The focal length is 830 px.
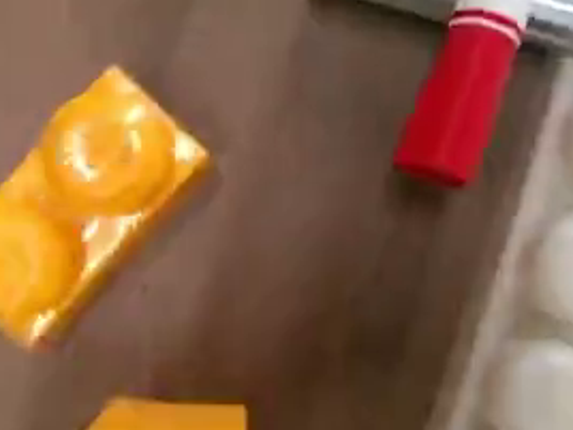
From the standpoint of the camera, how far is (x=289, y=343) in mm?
226

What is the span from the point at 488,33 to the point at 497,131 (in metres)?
0.055

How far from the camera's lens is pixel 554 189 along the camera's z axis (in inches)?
7.94

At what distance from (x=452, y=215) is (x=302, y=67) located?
0.057 meters

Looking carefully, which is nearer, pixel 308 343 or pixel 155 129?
pixel 155 129

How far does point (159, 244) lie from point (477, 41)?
99 mm

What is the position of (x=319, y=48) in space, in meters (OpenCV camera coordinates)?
(0.008, -0.045, 0.227)

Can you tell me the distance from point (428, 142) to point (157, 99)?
0.083 m

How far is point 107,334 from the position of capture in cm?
22.5

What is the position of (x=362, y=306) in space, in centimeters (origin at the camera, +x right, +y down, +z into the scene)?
(2.0, 2.5, 22.7)

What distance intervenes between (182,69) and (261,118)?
0.025 m

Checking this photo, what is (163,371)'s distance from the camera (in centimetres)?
22.5

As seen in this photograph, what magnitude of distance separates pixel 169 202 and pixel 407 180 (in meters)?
0.067

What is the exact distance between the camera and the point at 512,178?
0.738 feet

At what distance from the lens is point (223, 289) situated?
22.6 centimetres

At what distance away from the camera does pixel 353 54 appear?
0.746ft

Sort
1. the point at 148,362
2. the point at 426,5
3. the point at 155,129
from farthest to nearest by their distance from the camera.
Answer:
the point at 148,362, the point at 426,5, the point at 155,129

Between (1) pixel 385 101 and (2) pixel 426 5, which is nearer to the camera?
(2) pixel 426 5

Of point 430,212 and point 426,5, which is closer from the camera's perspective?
point 426,5

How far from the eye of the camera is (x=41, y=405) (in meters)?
0.224

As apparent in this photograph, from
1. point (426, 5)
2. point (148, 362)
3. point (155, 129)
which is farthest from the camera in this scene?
point (148, 362)

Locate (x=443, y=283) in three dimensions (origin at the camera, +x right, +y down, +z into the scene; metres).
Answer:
(0.042, 0.019, 0.228)

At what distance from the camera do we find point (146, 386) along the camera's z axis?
22.5 cm
